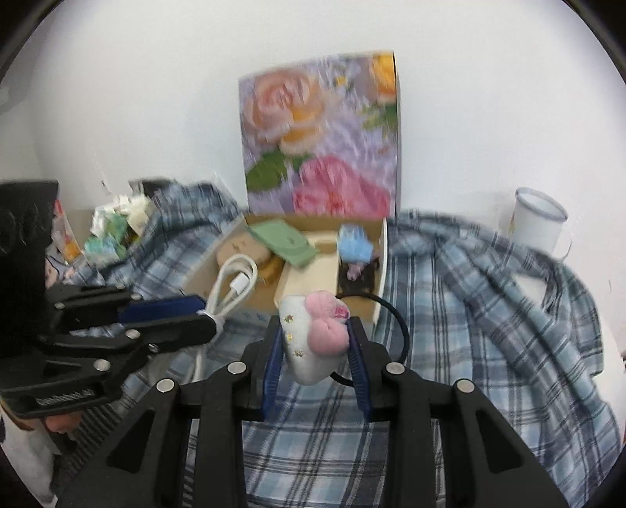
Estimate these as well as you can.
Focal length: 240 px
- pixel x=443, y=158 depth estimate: 35.4 cm
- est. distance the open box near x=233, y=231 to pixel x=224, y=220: 7.9 cm
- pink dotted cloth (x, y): Not in this picture
